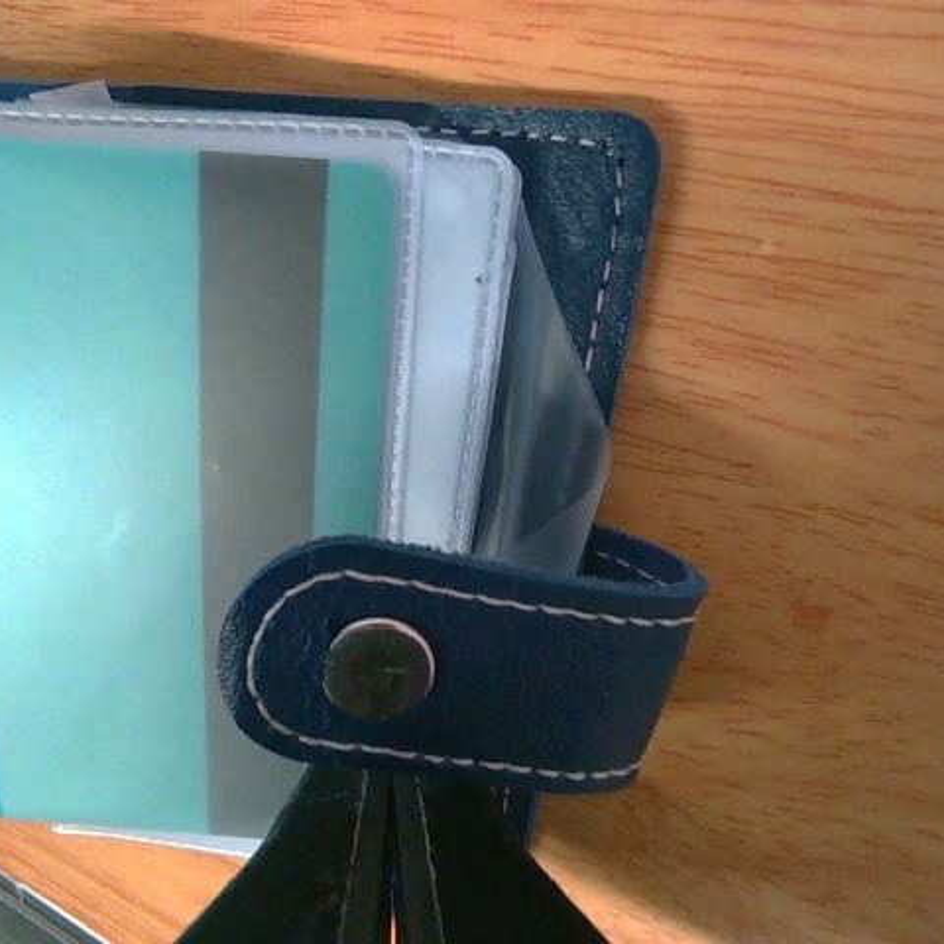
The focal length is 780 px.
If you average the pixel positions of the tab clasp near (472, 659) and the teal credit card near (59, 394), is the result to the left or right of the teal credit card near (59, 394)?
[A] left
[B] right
B
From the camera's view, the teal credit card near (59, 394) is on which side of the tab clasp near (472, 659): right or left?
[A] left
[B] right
A
